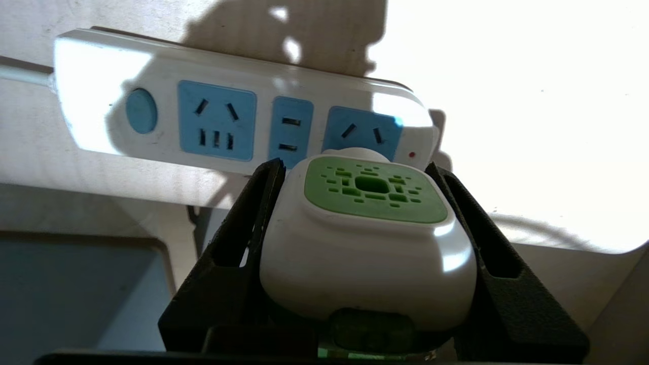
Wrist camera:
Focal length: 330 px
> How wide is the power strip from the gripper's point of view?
4.7cm.
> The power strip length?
15.5cm.
